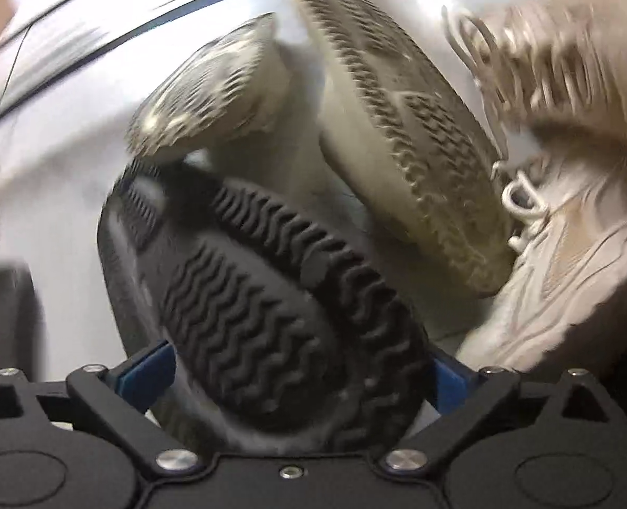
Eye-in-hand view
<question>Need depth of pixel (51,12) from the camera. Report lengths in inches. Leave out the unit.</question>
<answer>19.4</answer>
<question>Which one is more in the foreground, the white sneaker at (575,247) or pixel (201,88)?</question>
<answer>white sneaker at (575,247)</answer>
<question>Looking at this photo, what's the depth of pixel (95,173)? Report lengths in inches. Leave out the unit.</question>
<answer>13.4</answer>
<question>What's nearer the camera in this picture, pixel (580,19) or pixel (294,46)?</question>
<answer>pixel (580,19)</answer>
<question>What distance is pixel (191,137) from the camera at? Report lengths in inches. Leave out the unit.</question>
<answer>8.1</answer>
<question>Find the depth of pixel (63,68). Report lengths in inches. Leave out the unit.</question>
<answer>13.9</answer>
